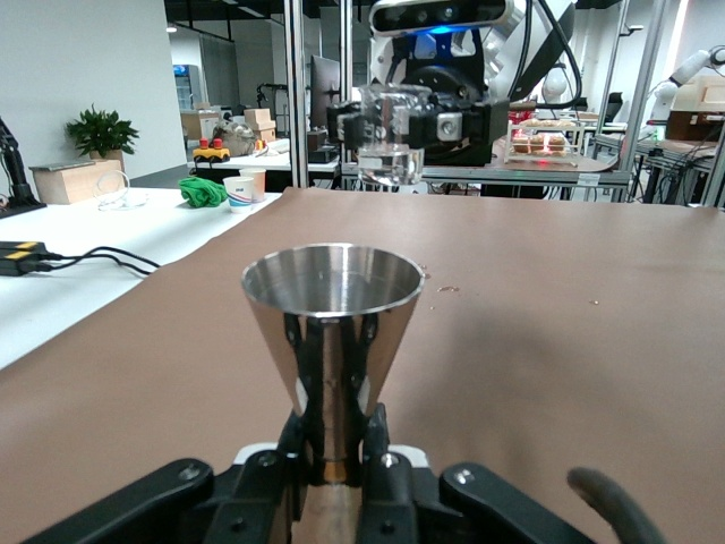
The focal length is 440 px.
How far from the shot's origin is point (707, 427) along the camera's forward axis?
1.265 ft

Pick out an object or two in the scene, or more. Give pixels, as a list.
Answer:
- glass cup [391, 135]

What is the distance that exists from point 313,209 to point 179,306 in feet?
1.938

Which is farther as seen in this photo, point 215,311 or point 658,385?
point 215,311

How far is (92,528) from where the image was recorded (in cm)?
9.0

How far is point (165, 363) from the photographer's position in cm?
47.5

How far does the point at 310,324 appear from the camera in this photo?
0.326 feet

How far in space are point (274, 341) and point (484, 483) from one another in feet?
0.205

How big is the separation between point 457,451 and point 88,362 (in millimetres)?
397

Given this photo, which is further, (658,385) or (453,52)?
(658,385)

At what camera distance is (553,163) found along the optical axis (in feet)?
6.417

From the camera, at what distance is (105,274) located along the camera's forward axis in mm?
729

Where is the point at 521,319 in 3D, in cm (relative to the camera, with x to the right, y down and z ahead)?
(20.4, 5.5, 57.6)

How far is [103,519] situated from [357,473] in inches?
2.71

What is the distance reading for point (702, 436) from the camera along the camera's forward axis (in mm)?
375

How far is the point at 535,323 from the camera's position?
56.6cm

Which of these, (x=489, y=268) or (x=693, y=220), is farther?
(x=693, y=220)

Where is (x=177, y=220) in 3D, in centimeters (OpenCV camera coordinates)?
(-45.5, -13.6, 105.5)
